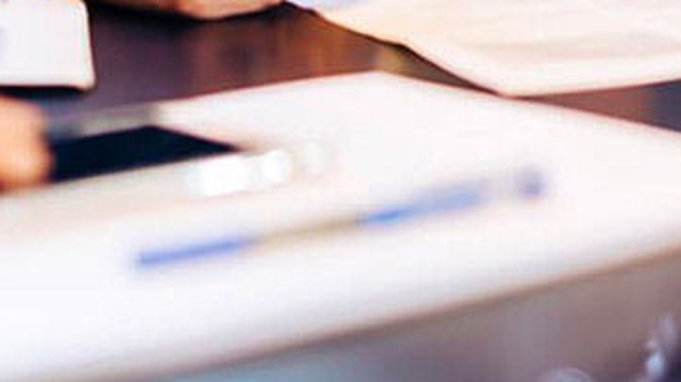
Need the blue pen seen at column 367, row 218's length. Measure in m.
~0.144 m
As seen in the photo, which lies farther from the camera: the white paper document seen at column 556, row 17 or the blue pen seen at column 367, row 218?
the white paper document
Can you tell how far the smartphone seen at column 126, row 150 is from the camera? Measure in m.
~0.864 m
